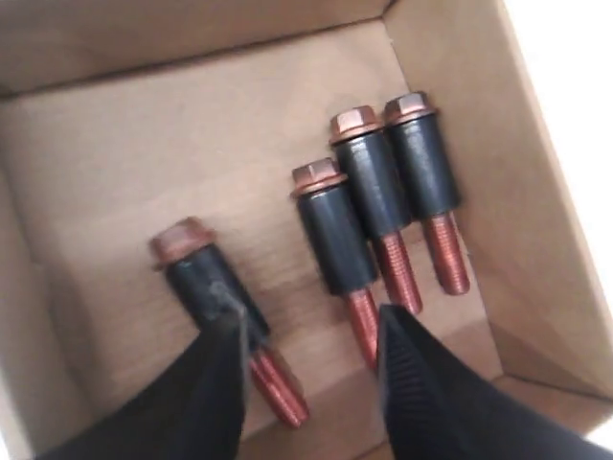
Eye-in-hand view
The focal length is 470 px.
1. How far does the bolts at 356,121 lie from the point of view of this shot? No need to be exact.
16 centimetres
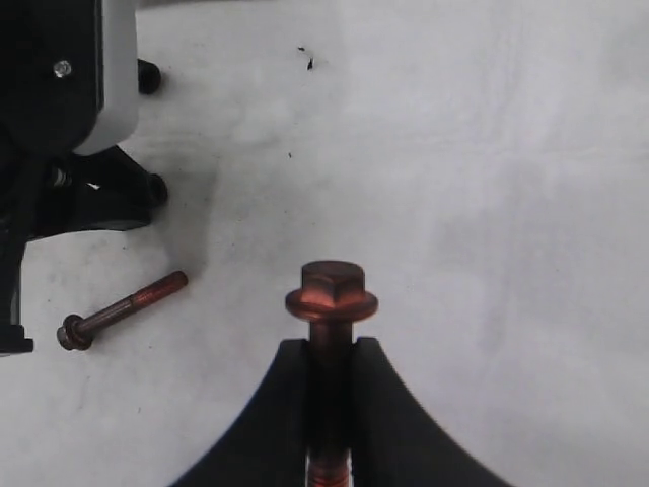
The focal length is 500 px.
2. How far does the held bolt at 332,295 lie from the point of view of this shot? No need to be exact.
10 centimetres
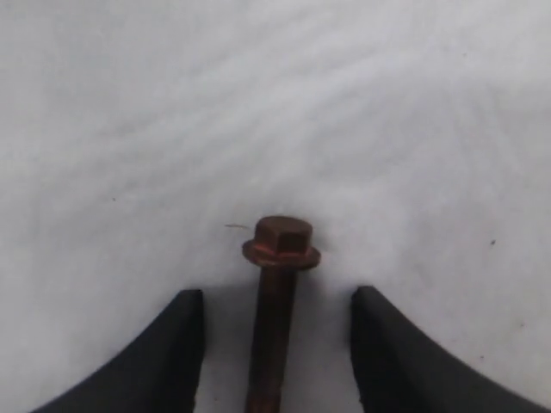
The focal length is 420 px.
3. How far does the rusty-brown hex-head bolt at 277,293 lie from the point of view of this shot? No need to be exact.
11 centimetres
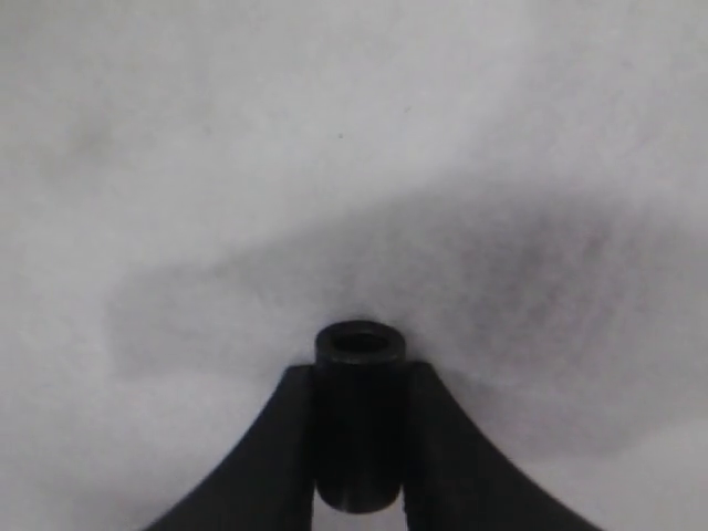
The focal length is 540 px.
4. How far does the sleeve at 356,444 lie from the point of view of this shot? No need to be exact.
10 centimetres
